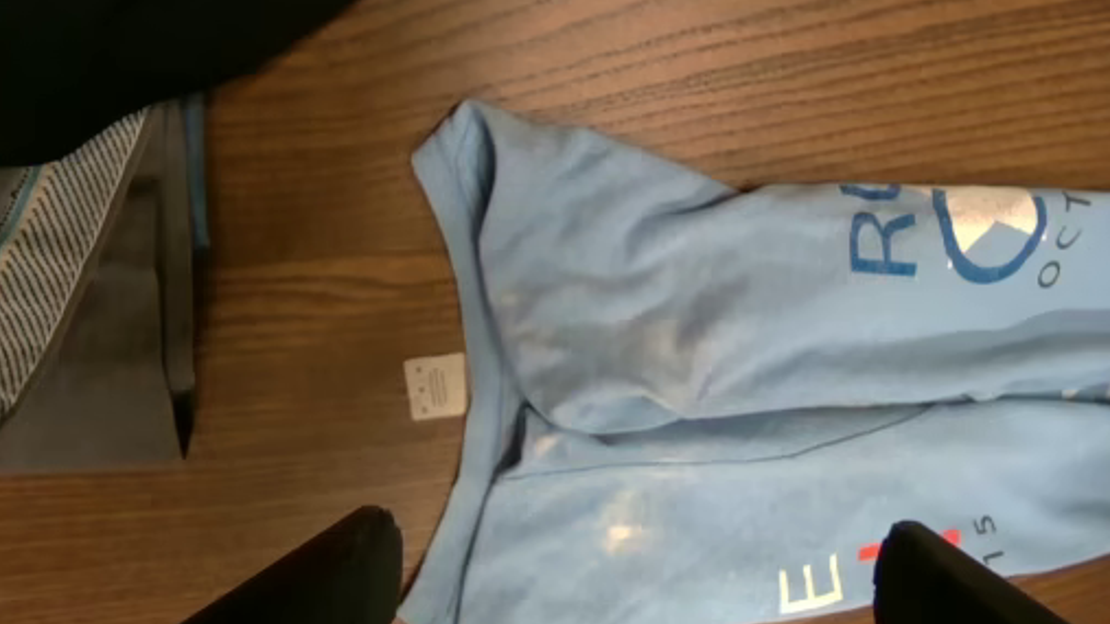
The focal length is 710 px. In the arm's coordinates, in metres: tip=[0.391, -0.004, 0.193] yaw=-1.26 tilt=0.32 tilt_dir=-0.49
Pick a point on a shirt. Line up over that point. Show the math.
Shirt: pixel (819, 382)
Where the gripper would land: (529, 265)
Gap right in the image ~ 0.126 m
Gap up in the image ~ -0.056 m
Image right, in the arm's axes = (cos(yaw), sin(yaw)) = (cos(-1.26), sin(-1.26)) = (0.306, -0.952)
Image up, in the arm's axes = (-sin(yaw), cos(yaw)) = (0.952, 0.306)
Move = gap right * image right + gap up * image up = 0.126 * (0.306, -0.952) + (-0.056) * (0.952, 0.306) = (-0.015, -0.137) m
Target = tip + move = (0.391, -0.004) + (-0.015, -0.137) = (0.376, -0.141) m
Distance to move = sqrt((-0.015)**2 + (-0.137)**2) = 0.138 m
Lined up before moving (within 0.02 m)? 0.138 >= 0.02, so no
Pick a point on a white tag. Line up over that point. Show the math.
White tag: pixel (434, 382)
Where the gripper would land: (529, 265)
Gap right in the image ~ -0.040 m
Gap up in the image ~ -0.048 m
Image right, in the arm's axes = (cos(yaw), sin(yaw)) = (cos(-1.26), sin(-1.26)) = (0.306, -0.952)
Image up, in the arm's axes = (-sin(yaw), cos(yaw)) = (0.952, 0.306)
Move = gap right * image right + gap up * image up = -0.040 * (0.306, -0.952) + (-0.048) * (0.952, 0.306) = (-0.058, 0.023) m
Target = tip + move = (0.391, -0.004) + (-0.058, 0.023) = (0.333, 0.019) m
Distance to move = sqrt((-0.058)**2 + 0.023**2) = 0.062 m
Lined up before moving (within 0.02 m)? 0.062 >= 0.02, so no
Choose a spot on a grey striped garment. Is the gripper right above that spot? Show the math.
Grey striped garment: pixel (51, 294)
Where the gripper would land: (529, 265)
Gap right in the image ~ -0.142 m
Gap up in the image ~ 0.005 m, after correcting for the viewing angle (in raw pixels, the point is below the landing spot)
Image right, in the arm's axes = (cos(yaw), sin(yaw)) = (cos(-1.26), sin(-1.26)) = (0.306, -0.952)
Image up, in the arm's axes = (-sin(yaw), cos(yaw)) = (0.952, 0.306)
Move = gap right * image right + gap up * image up = -0.142 * (0.306, -0.952) + 0.005 * (0.952, 0.306) = (-0.039, 0.137) m
Target = tip + move = (0.391, -0.004) + (-0.039, 0.137) = (0.352, 0.133) m
Distance to move = sqrt((-0.039)**2 + 0.137**2) = 0.142 m
Lined up (within 0.02 m)? 0.142 >= 0.02, so no
